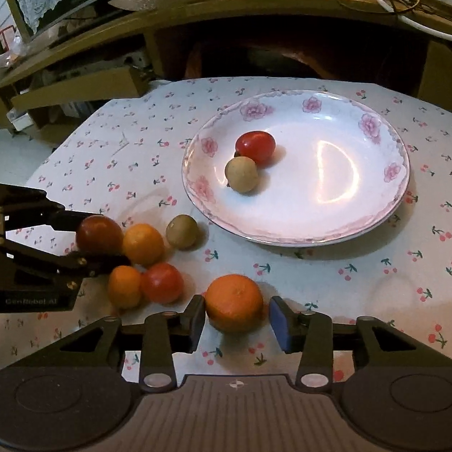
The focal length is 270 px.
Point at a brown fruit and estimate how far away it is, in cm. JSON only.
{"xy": [242, 173], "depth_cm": 20.3}
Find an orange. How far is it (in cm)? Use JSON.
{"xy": [234, 301], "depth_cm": 13.4}
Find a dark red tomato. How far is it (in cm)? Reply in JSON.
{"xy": [99, 234], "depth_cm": 19.1}
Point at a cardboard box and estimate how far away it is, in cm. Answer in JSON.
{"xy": [73, 90], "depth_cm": 43.6}
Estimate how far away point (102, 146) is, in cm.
31.7
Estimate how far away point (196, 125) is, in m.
0.300
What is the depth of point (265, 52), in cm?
36.2
